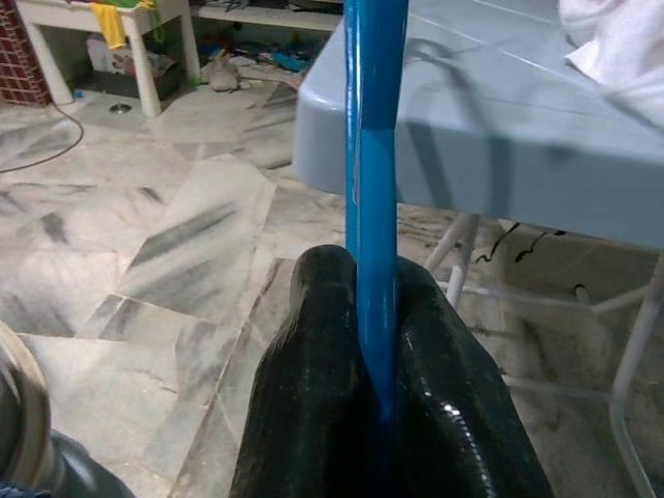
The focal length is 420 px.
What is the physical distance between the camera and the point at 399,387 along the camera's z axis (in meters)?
0.06

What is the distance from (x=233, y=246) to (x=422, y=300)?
1124 mm

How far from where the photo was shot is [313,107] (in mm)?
186

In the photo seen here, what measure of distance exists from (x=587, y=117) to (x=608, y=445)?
0.86 meters

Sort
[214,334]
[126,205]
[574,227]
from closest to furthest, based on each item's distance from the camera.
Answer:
1. [574,227]
2. [214,334]
3. [126,205]

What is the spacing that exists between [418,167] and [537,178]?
51 millimetres

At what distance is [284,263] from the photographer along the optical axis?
1.12 metres

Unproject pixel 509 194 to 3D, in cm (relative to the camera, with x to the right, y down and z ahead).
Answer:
(7.6, -2.3, 18.5)

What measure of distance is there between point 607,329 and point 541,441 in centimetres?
37.3

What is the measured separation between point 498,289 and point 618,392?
0.39 m

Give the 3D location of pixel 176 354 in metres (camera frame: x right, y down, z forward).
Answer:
(-0.344, 0.231, 0.909)

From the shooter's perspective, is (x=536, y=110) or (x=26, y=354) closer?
(x=536, y=110)

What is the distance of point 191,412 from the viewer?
0.82m

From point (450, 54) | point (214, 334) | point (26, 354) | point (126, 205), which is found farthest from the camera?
point (126, 205)

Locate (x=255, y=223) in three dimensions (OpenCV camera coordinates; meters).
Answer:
(-0.235, -0.069, 1.232)

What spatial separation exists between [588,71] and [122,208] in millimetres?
1275

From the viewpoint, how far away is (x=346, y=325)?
2.69 inches

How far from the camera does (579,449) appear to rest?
2.630 ft

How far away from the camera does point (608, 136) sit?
185 mm

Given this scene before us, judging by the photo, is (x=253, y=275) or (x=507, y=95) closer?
(x=507, y=95)

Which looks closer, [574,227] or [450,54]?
[574,227]

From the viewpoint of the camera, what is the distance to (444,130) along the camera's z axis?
17.6 centimetres

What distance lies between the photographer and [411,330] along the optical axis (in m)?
0.07
